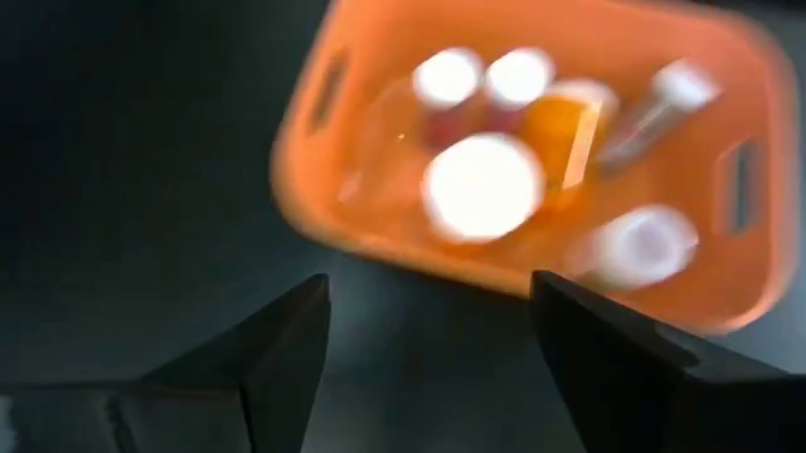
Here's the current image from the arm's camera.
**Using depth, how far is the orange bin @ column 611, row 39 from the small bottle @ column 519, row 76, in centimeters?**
~4.9 centimeters.

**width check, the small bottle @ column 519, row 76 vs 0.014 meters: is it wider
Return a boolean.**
True

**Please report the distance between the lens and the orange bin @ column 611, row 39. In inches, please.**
~7.7 inches.

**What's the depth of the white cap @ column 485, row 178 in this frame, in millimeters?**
~172 millimeters.

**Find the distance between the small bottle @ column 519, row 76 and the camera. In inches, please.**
~7.7 inches.

